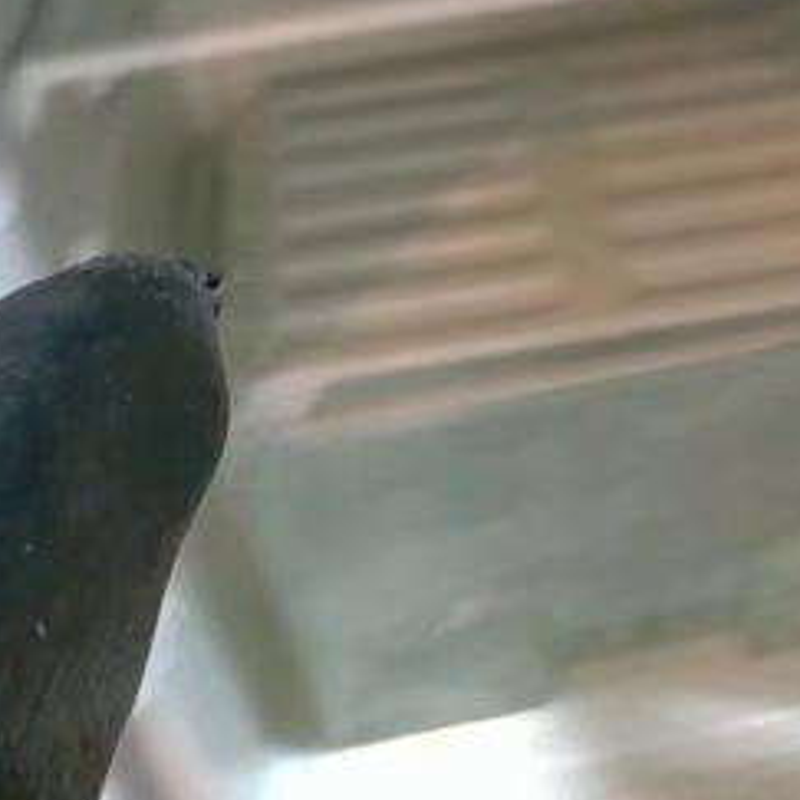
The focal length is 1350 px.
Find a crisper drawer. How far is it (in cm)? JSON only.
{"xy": [623, 360], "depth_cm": 56.8}
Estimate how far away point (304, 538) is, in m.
0.596
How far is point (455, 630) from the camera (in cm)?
65.6
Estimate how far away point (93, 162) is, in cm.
52.2
